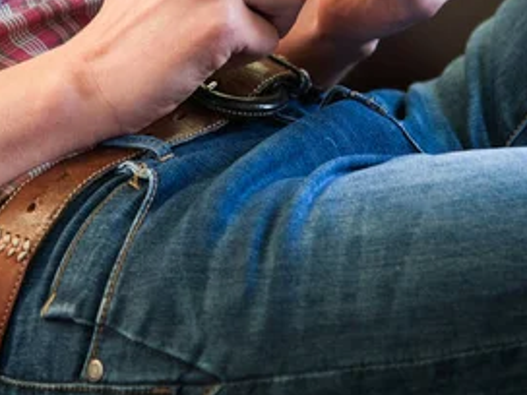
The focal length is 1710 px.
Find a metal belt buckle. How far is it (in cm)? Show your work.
Pixel: (260, 97)
Edge pixels: (198, 103), (309, 82)
Span in the image = √((309 − 198)² + (103 − 82)²) = 113 px
True span ≈ 5.6 cm
Depth = focal length × true span ÷ span in the image = 1710 × 5.6 ÷ 113 = 84.7 cm
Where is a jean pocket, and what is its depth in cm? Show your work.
Pixel: (101, 250)
Edge pixels: (86, 363), (142, 161)
Span in the image = √((142 − 86)² + (363 − 161)²) = 210 px
True span ≈ 9.1 cm
Depth = focal length × true span ÷ span in the image = 1710 × 9.1 ÷ 210 = 74.1 cm
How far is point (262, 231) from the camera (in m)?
0.734
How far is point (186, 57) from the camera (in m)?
0.789
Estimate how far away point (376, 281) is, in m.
0.701
